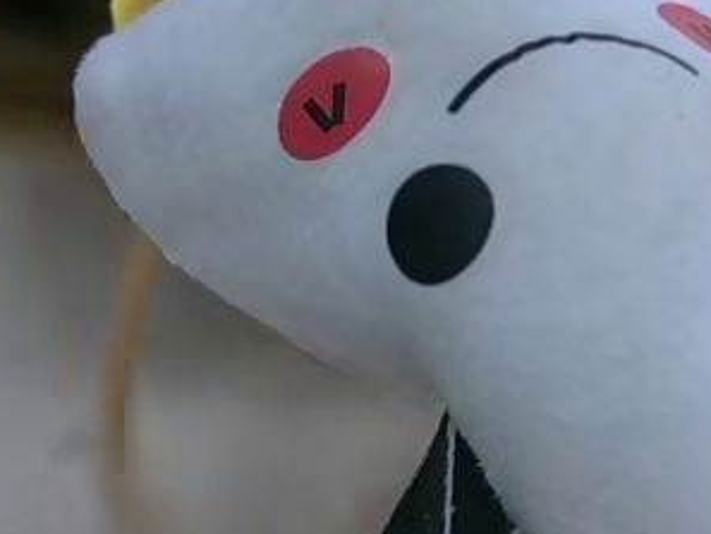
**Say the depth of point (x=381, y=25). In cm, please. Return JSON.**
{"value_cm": 8.6}

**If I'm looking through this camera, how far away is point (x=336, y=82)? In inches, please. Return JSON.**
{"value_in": 3.4}

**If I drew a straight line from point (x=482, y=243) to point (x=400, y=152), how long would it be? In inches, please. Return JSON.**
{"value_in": 0.5}

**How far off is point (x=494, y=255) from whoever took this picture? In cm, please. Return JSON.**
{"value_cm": 6.6}

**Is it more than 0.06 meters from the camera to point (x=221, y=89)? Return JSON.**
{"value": true}

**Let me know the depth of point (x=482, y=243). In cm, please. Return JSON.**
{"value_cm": 6.7}

